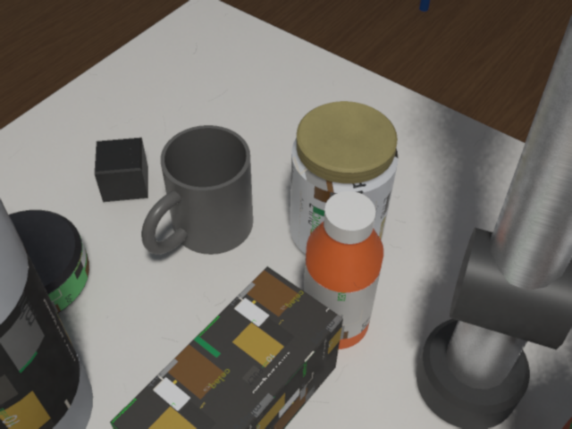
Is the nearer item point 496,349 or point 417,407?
point 496,349

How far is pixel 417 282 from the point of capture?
52.1cm

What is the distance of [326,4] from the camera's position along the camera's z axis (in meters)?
2.038

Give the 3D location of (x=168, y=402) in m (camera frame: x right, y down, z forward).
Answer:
(-0.067, 0.107, 0.385)

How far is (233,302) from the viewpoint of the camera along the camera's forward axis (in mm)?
427

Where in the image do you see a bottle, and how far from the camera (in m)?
(346,263), 0.410 m

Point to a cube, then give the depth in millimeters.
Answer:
[121,169], 541 millimeters

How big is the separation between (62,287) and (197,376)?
14.5cm

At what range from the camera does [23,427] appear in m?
0.383

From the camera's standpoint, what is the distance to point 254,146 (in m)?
0.611

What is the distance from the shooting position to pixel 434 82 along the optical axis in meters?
1.817

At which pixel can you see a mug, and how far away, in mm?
(206, 207), 490 mm

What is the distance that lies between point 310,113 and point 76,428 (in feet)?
0.858

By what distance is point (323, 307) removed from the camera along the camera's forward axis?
426 millimetres

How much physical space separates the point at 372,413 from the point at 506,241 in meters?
0.173

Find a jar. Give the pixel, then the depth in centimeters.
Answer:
(340, 164), 44.8 centimeters

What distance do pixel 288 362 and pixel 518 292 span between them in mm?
138

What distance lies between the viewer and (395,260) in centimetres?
53.4

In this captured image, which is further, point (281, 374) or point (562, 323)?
point (281, 374)

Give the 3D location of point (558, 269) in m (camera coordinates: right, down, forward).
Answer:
(0.137, 0.028, 0.341)

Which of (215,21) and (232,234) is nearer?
(232,234)
